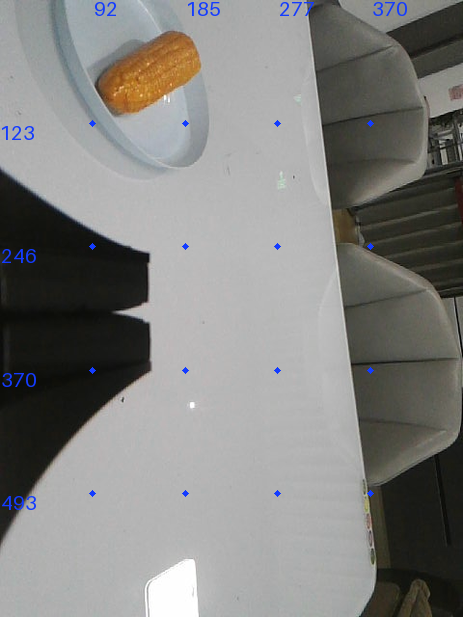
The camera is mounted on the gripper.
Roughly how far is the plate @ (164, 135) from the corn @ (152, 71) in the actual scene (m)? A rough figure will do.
0.08 m

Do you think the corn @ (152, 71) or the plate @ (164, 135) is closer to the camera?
Looks like the corn.

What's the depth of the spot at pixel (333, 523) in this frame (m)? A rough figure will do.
About 0.67 m.

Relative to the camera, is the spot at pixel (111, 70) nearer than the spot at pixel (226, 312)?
yes

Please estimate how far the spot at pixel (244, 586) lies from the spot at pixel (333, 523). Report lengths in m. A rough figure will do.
About 0.26 m, straight-line.

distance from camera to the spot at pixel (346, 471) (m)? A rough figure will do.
Close to 0.75 m.

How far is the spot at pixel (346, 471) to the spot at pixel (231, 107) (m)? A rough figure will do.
I get 0.56 m.

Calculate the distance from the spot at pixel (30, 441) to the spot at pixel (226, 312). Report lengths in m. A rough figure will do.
~0.43 m

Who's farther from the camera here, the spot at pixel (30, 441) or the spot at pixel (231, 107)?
The spot at pixel (231, 107) is farther.

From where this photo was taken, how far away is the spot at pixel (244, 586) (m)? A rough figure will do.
It's about 0.45 m away.

